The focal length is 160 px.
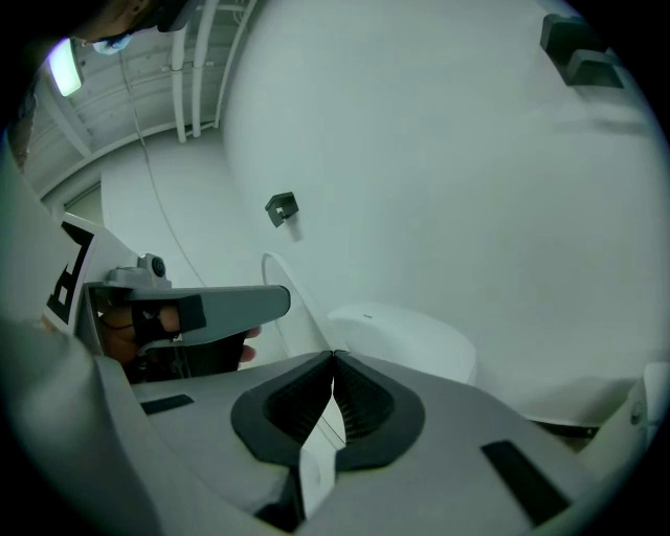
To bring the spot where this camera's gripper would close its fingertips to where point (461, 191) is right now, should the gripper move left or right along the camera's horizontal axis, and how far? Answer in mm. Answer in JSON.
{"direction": "right", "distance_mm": 279}

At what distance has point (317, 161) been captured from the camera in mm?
535

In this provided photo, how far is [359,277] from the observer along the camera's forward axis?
2.066 ft

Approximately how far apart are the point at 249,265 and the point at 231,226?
0.467 m

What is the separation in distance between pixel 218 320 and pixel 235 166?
1.869 metres

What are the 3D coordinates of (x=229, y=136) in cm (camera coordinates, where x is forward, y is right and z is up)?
(115.7, -107.9, 135.7)

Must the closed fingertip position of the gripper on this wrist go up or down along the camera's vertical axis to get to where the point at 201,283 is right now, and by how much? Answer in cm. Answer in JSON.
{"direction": "down", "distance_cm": 9.8}

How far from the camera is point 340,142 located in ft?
1.410

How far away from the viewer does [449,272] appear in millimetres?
355

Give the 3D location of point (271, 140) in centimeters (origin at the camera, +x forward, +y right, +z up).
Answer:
(69.0, -34.5, 69.8)

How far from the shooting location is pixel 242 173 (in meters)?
1.182

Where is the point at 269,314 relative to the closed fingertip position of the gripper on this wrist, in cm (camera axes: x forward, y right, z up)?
(-0.8, -3.6, 2.2)

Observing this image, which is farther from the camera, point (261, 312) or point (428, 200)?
point (428, 200)

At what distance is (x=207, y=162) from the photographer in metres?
1.306

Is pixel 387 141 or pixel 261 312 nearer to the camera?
pixel 261 312

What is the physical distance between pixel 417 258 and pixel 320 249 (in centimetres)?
45.7

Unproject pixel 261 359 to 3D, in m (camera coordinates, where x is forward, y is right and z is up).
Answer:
(0.917, -0.494, -0.613)

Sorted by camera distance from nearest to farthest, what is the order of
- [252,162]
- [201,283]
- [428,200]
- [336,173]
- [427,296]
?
[428,200]
[427,296]
[336,173]
[252,162]
[201,283]

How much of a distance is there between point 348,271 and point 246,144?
123.8 cm

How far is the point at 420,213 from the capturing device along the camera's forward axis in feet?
1.176

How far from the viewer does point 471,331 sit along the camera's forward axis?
34.6 cm

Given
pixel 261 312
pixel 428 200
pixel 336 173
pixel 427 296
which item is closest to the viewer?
pixel 261 312

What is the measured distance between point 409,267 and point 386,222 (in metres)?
0.150

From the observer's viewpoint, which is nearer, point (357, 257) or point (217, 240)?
point (357, 257)

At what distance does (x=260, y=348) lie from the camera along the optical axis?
0.920 m

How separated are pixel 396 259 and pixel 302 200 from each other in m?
0.515

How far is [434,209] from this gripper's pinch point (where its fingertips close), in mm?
383
